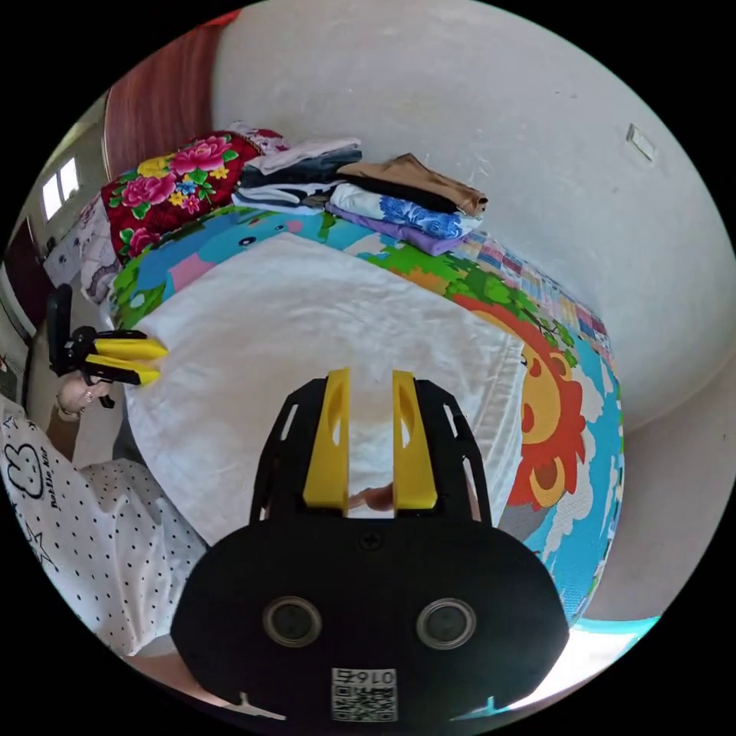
Q1. Which one is deeper in the image, point x=271, y=463 or point x=249, y=281?
A1. Point x=249, y=281

Q2. In this photo, does point x=487, y=327 lie less than 20 inches from the point the shot was taken from? Return a boolean.
A2. True

Q3. Is point x=559, y=453 or point x=560, y=359 the nearer one?
A3. Point x=559, y=453

Q4. Determine the distance from point x=249, y=281 to point x=271, y=463.
A4. 15.7 inches

Q5. How far back from the lens is point x=439, y=201?
A5. 16.9 inches

Q6. Could you estimate how far point x=547, y=468 is from the camera?
A6. 10.5 inches

